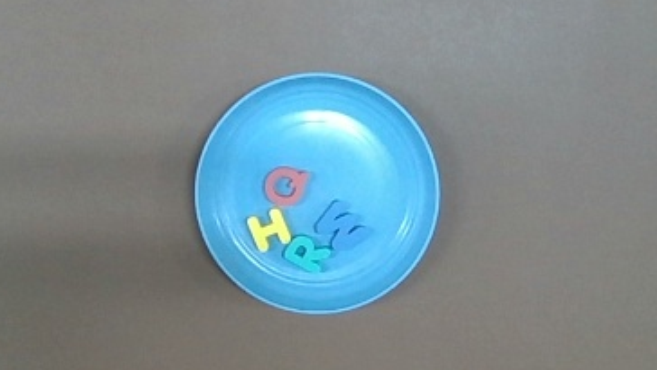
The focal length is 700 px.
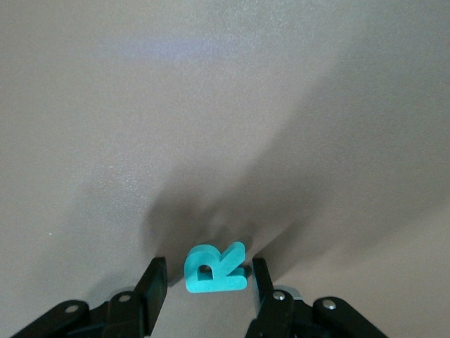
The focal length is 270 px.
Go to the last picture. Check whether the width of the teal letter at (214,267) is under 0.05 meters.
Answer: Yes.
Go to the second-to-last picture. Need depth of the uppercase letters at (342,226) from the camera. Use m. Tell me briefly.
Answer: Its depth is about 0.58 meters.
